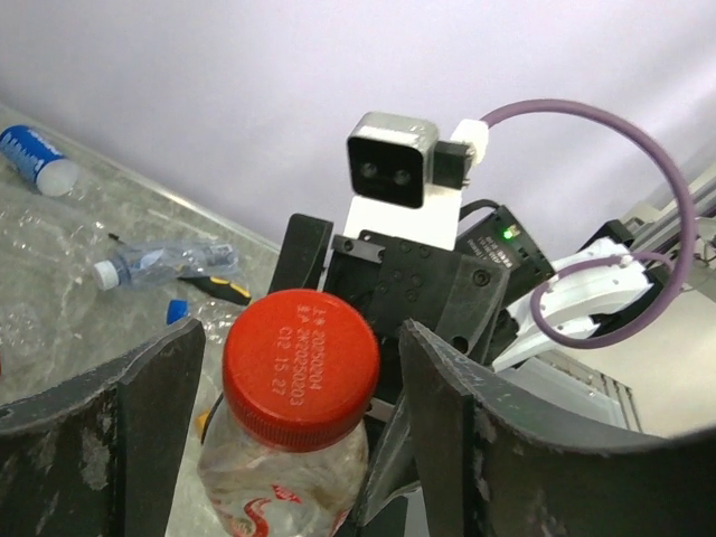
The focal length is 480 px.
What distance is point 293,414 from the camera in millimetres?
108

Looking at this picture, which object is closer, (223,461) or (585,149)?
(223,461)

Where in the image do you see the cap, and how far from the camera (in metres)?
[301,364], 0.115 metres

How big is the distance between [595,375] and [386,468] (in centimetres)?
87.6

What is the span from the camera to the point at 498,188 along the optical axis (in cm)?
67.7

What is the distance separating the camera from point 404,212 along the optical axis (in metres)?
0.260

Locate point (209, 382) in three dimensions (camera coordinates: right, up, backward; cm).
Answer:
(-16.5, -12.7, -52.6)

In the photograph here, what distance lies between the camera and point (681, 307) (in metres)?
0.839

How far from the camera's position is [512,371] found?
2.642 ft

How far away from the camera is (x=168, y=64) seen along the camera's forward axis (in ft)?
2.014

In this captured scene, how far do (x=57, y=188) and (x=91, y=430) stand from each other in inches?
23.81

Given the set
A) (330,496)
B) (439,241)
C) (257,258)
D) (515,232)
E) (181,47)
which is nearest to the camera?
(330,496)

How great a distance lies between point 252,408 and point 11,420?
5.1 cm

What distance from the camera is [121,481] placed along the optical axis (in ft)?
0.281

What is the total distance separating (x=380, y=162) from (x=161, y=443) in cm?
17.4

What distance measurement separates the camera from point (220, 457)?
0.162m

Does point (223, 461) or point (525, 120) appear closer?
point (223, 461)

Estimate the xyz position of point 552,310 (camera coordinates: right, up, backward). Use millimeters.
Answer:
(168, -37, -433)
